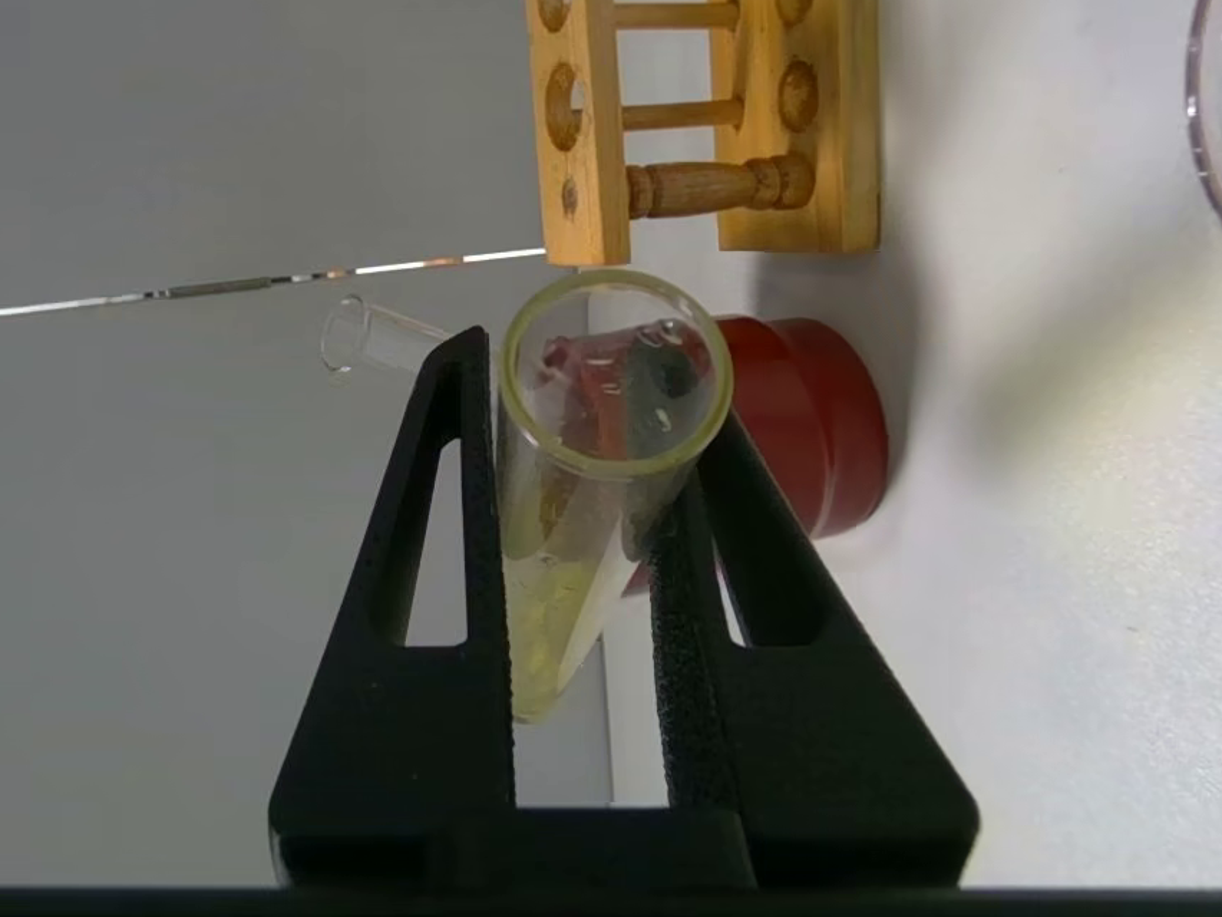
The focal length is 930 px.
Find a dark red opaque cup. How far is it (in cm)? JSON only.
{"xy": [805, 395], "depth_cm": 26.3}
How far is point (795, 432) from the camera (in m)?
0.259
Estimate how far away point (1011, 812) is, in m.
0.249
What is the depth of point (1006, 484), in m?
0.234
